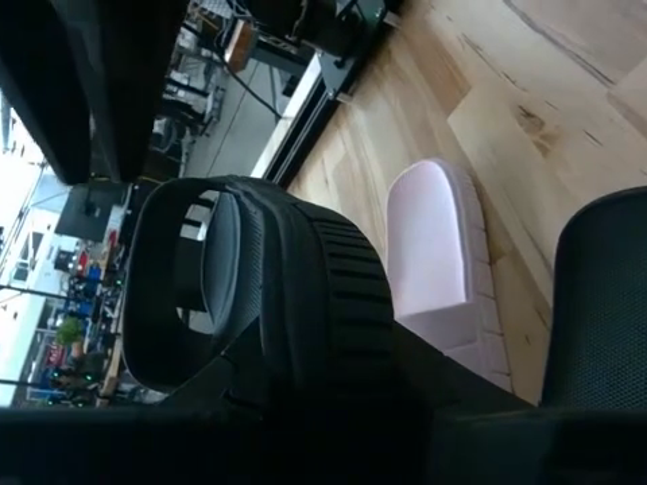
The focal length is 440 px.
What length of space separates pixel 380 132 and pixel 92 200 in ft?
13.28

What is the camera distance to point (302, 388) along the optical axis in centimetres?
6.7

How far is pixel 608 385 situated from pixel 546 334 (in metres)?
0.06

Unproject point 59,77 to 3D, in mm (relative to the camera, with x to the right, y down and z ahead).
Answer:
(-70, -44, 111)

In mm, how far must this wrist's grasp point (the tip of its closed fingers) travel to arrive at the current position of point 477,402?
53

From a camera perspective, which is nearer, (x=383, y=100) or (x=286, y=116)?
(x=383, y=100)

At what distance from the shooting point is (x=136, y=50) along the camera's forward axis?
105 mm

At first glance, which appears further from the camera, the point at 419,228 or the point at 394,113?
the point at 394,113

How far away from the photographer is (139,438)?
0.03 m

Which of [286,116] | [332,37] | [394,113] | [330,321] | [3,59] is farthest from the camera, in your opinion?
[286,116]

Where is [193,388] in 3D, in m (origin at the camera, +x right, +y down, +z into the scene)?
(-0.019, 0.022, 0.063)

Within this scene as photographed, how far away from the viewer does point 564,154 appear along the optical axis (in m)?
0.28

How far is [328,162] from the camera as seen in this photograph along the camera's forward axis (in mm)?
595

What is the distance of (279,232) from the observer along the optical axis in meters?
0.09

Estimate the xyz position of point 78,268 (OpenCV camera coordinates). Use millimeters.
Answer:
(-2260, 243, 3839)

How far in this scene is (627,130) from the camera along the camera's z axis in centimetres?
25.4

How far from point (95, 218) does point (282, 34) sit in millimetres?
3876

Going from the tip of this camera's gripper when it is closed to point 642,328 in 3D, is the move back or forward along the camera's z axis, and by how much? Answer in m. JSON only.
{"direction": "forward", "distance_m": 0.089}

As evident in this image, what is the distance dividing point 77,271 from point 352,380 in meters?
4.41

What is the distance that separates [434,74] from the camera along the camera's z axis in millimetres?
425

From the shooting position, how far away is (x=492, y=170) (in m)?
0.33

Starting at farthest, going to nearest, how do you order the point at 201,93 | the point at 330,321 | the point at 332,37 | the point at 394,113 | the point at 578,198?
the point at 201,93 → the point at 332,37 → the point at 394,113 → the point at 578,198 → the point at 330,321

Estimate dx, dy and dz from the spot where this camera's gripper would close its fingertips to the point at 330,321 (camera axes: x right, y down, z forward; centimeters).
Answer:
(0.1, -0.6, -3.3)

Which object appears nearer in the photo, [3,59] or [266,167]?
[3,59]

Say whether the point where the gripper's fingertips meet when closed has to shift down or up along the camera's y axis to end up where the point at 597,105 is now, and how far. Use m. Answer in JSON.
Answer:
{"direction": "up", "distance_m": 0.101}

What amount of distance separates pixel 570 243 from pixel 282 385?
20.9 cm

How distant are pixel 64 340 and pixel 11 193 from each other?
1.61 m
